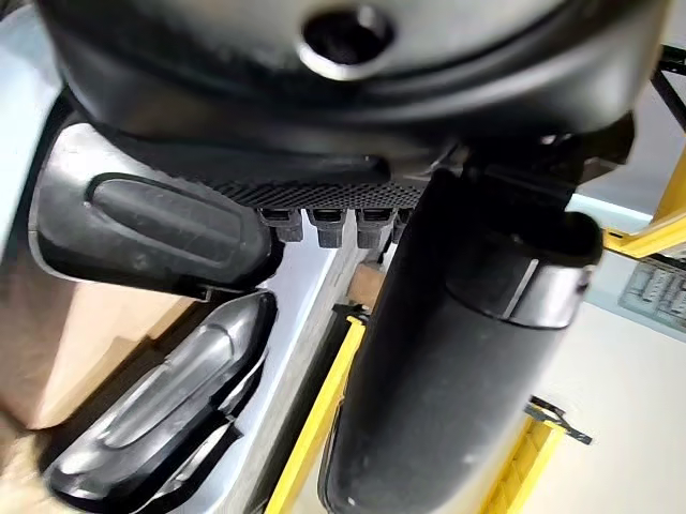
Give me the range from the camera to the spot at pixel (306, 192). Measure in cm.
8.9
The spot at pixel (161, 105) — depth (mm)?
48
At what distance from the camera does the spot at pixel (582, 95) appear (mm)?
45
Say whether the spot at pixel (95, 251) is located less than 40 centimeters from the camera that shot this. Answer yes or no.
yes
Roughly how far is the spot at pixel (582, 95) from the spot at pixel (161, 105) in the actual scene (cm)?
6.0
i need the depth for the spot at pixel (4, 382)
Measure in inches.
11.3
